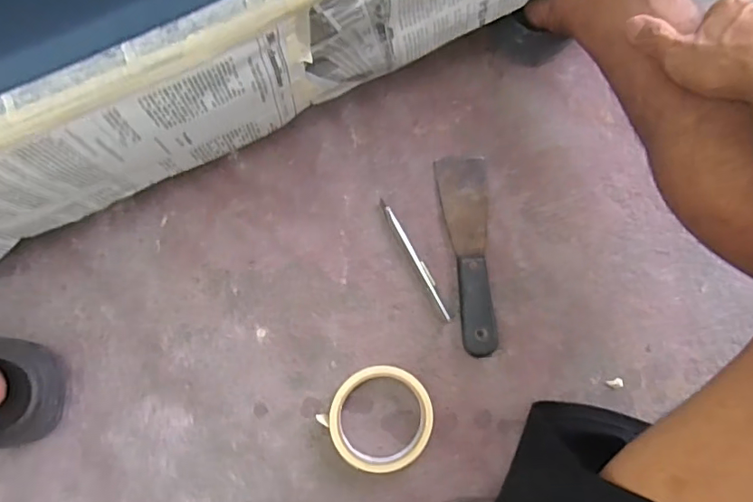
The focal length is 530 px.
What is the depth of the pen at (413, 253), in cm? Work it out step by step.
Edge pixels: (380, 198), (451, 320)
Actual size across the line of sight ≈ 13.7 cm
Size in pixels = sqrt((451 - 380)^2 + (320 - 198)^2) = 141 px
Depth = focal length * actual size / size in pixels = 530 * 13.7 / 141 = 51.5 cm
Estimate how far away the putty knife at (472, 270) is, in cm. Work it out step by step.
Edge pixels: (457, 157), (486, 357)
Actual size across the line of sight ≈ 19.8 cm
Size in pixels = sqrt((486 - 457)^2 + (357 - 157)^2) = 202 px
Depth = focal length * actual size / size in pixels = 530 * 19.8 / 202 = 52.0 cm
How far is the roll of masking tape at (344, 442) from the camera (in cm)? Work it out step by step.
Edge pixels: (341, 457), (419, 380)
Actual size across the line of sight ≈ 10.0 cm
Size in pixels = sqrt((419 - 341)^2 + (457 - 380)^2) = 110 px
Depth = focal length * actual size / size in pixels = 530 * 10.0 / 110 = 48.2 cm
